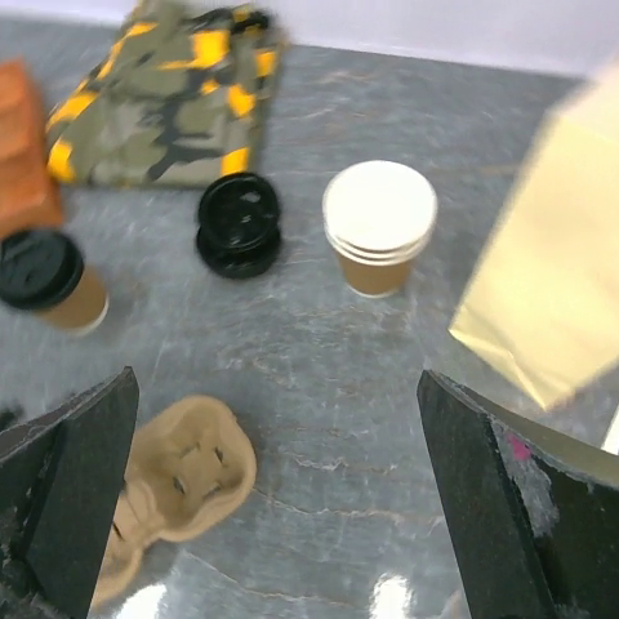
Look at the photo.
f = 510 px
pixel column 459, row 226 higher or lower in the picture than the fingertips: Higher.
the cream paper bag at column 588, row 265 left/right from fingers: Right 17.7 centimeters.
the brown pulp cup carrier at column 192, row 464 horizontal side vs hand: Left.
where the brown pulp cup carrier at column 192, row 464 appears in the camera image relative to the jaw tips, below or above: Below.
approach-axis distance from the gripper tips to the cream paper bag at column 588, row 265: 12.4 centimeters.
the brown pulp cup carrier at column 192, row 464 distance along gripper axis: 11.1 centimeters.
